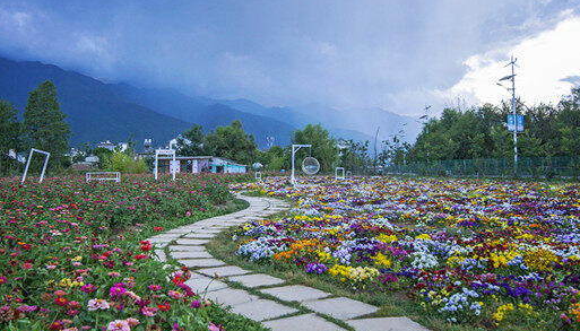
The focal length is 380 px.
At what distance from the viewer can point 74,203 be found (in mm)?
6355

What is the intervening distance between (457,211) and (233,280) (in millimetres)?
6235

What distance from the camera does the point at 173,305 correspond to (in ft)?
6.68

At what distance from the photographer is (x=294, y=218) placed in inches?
302

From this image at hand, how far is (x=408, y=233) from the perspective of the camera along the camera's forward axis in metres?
6.24

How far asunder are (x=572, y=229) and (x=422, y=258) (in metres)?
3.39

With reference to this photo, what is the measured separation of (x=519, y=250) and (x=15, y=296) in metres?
4.77

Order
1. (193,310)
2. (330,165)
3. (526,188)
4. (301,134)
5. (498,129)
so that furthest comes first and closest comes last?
(301,134), (330,165), (498,129), (526,188), (193,310)

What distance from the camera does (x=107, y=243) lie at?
303 centimetres

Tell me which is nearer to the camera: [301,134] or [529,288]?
[529,288]

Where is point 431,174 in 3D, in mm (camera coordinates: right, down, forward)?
(10732, 657, 30546)

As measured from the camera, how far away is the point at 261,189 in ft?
54.2

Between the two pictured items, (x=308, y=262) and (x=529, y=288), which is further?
(x=308, y=262)

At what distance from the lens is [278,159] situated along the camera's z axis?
149 feet

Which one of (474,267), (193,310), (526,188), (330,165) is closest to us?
(193,310)

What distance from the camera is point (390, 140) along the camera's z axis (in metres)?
37.5

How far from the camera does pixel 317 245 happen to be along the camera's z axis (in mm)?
4969

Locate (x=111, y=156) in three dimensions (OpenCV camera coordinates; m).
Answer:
(-12.82, -0.64, 26.60)

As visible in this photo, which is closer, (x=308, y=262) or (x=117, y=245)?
(x=117, y=245)

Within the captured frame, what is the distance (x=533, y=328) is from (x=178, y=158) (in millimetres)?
42301

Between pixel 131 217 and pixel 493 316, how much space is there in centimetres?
591

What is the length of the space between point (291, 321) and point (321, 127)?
50.1 meters

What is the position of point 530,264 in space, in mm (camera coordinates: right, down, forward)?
(2398, 991, 4115)
